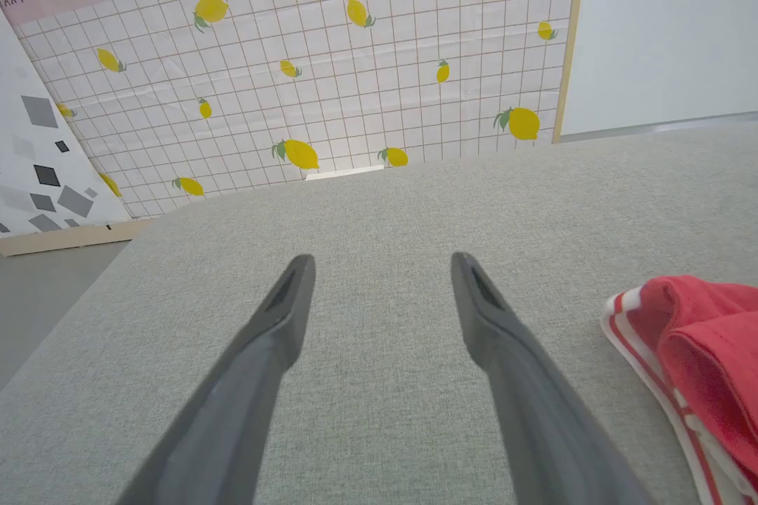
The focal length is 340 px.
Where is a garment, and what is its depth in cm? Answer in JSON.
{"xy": [741, 351], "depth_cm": 13.1}
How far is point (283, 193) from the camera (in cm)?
42.2
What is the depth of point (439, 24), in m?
0.754
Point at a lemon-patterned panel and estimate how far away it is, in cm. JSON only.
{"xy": [342, 85], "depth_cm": 83.1}
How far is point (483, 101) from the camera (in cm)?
85.7
